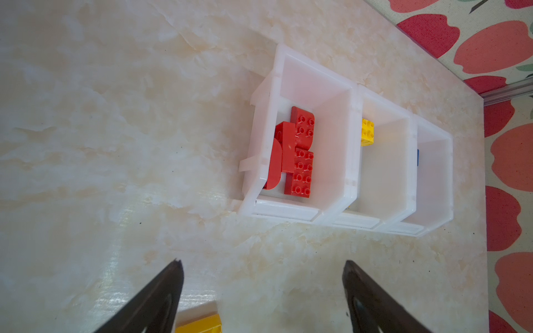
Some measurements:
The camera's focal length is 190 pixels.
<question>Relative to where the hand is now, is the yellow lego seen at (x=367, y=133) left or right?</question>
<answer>right</answer>
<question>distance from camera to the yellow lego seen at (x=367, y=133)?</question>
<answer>11.9 inches</answer>
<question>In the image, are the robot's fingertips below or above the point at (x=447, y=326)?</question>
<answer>above</answer>
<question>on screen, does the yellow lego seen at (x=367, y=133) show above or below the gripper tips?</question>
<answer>above</answer>
